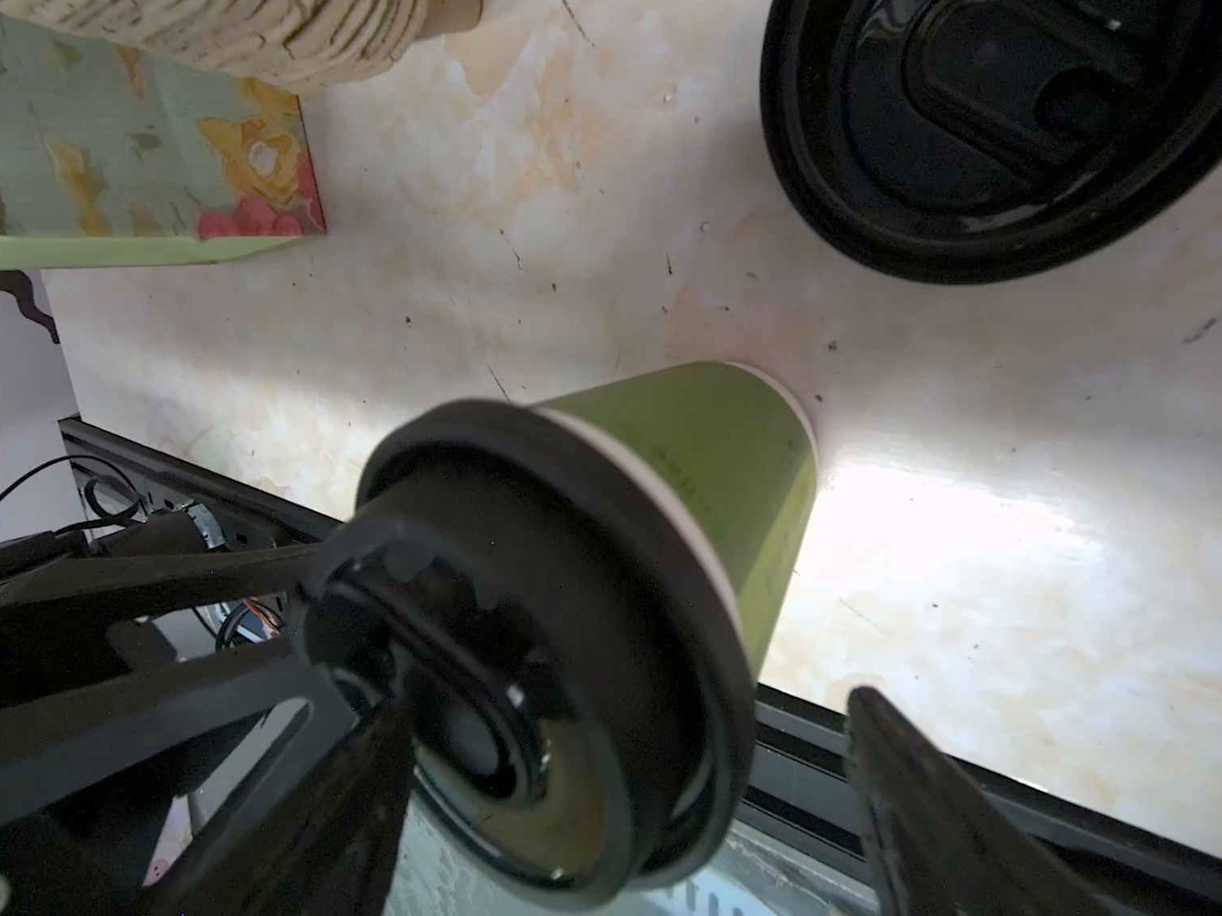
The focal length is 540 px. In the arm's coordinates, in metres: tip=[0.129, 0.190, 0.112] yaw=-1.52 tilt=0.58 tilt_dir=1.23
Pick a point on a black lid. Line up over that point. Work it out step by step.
Black lid: pixel (998, 100)
Going straight down, the gripper lands at: (636, 723)
Gap right in the picture: about 0.041 m
Gap up in the picture: about 0.106 m
Picture right, in the arm's axes = (cos(yaw), sin(yaw)) = (cos(-1.52), sin(-1.52)) = (0.051, -0.999)
Picture up, in the arm's axes = (-sin(yaw), cos(yaw)) = (0.999, 0.051)
Move = gap right * picture right + gap up * picture up = 0.041 * (0.051, -0.999) + 0.106 * (0.999, 0.051) = (0.108, -0.036) m
Target = tip + move = (0.129, 0.190) + (0.108, -0.036) = (0.237, 0.154) m
Distance to move = sqrt(0.108^2 + (-0.036)^2) = 0.114 m
Lined up before the move (within 0.02 m)? 0.114 >= 0.02, so no
